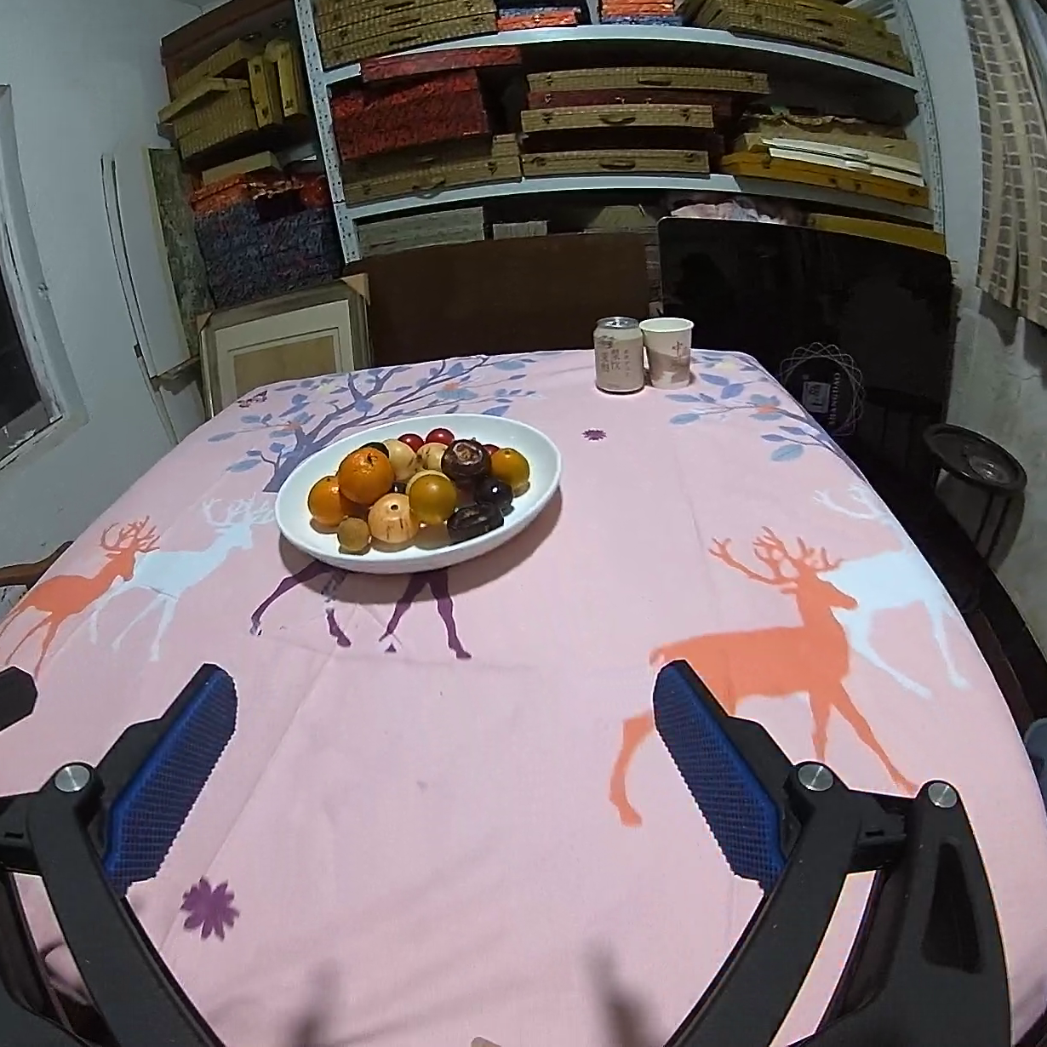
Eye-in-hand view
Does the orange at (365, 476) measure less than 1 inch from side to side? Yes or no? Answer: no
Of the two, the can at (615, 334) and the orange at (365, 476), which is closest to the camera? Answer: Closer: the orange
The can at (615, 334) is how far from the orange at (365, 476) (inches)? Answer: Just about 15 inches.
